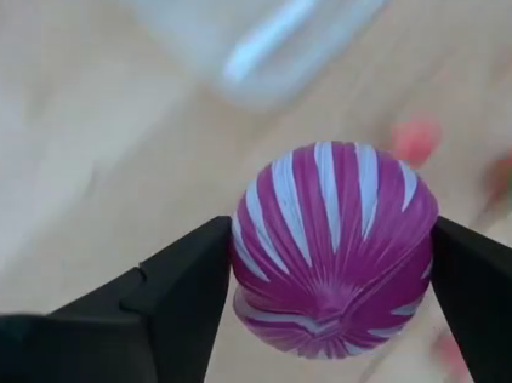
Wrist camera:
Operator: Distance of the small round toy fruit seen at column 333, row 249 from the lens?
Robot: 3.4 in
